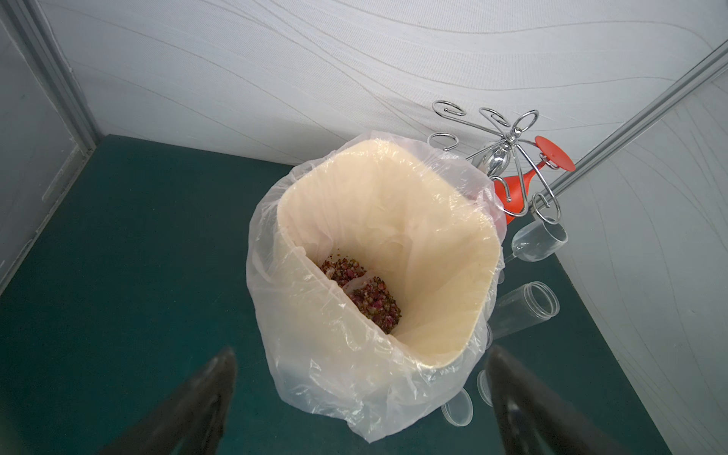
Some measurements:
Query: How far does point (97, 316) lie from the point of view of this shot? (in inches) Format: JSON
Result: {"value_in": 13.7}
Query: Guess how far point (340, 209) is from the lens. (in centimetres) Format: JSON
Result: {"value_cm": 35.8}
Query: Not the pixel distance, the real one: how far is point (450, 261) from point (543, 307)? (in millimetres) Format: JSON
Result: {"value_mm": 188}
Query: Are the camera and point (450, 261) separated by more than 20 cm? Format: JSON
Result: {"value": true}
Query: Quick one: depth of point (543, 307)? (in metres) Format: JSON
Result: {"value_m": 0.391}
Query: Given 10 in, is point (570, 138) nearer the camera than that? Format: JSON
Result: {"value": false}
